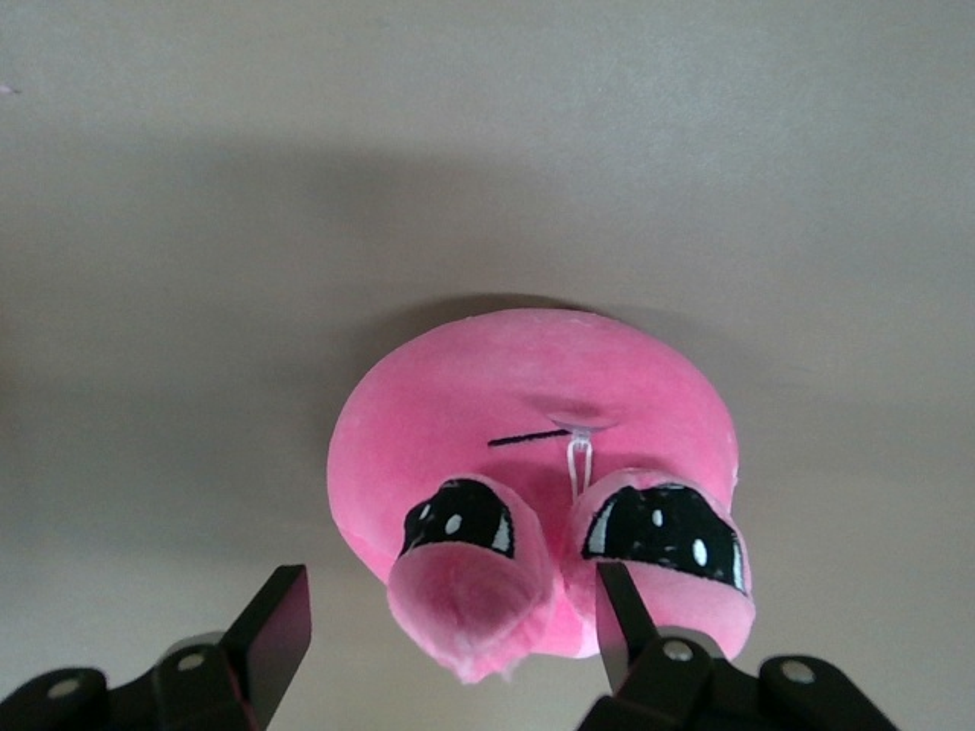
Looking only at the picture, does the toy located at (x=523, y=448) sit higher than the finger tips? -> yes
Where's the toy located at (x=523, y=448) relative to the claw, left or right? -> right
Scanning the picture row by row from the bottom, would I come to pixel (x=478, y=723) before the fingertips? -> yes
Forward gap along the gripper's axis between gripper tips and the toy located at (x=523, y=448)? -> around 44 mm
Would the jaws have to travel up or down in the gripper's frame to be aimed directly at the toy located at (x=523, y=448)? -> up
